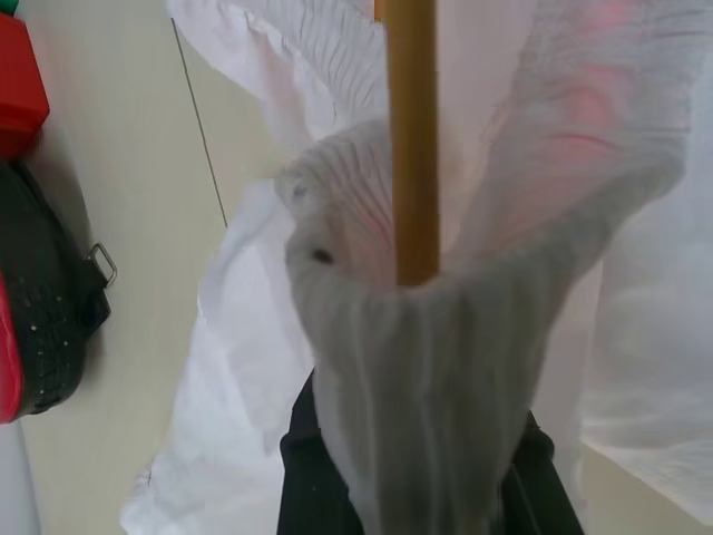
real distance the gathered waistband at (x=423, y=369) to the point at (x=85, y=62) = 40.6 centimetres
depth of the point at (x=118, y=270) = 34.4 centimetres
farther object (the point at (x=65, y=211) | the gathered waistband at (x=423, y=369)) = The point at (x=65, y=211)
nearer of the point at (x=292, y=440) and the point at (x=85, y=62) = The point at (x=292, y=440)
the point at (x=492, y=321) depth from viewpoint = 7.5 centimetres
measured depth of the point at (x=159, y=120) = 29.8 centimetres
camera range to the point at (x=116, y=387) = 36.0 centimetres
the point at (x=292, y=440)–the point at (x=492, y=321) distance = 3.8 centimetres
